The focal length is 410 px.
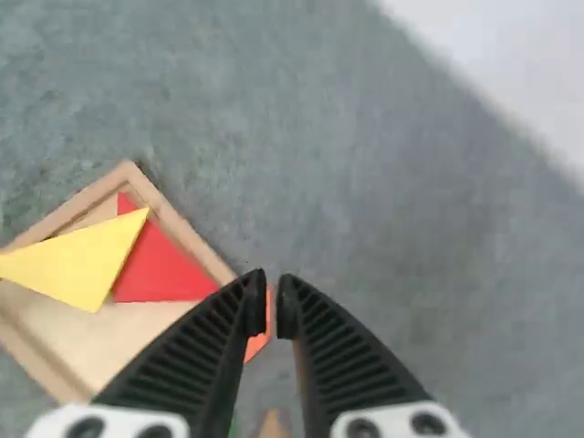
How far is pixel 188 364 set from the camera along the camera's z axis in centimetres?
8.9

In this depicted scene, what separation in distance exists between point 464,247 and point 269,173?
16.7 cm

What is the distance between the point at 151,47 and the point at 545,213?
1.108ft

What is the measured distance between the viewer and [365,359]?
9.1cm

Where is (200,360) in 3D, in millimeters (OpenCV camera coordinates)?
(-21, 30, 88)

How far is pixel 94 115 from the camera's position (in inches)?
10.39

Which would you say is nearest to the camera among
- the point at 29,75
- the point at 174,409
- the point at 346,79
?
the point at 174,409

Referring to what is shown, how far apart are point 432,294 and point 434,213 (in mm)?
63

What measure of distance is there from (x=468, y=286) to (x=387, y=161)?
118mm

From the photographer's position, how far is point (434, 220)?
0.32 meters

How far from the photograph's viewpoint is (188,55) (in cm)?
28.4

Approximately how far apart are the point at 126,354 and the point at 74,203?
0.321 ft

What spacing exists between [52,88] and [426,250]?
0.28 meters

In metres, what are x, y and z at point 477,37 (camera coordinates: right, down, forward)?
(0.151, -0.155, 0.352)

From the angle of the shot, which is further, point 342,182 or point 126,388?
point 342,182

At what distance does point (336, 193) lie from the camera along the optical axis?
304 mm

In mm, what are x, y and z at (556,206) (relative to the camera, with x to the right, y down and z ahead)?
(222, -11, 359)

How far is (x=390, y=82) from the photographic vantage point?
325 millimetres

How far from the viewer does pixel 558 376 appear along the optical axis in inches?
13.37

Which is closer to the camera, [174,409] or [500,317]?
[174,409]

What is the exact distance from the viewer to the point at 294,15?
0.31m

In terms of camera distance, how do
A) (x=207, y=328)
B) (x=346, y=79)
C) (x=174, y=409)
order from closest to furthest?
(x=174, y=409) → (x=207, y=328) → (x=346, y=79)

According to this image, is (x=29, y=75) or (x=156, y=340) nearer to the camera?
(x=156, y=340)
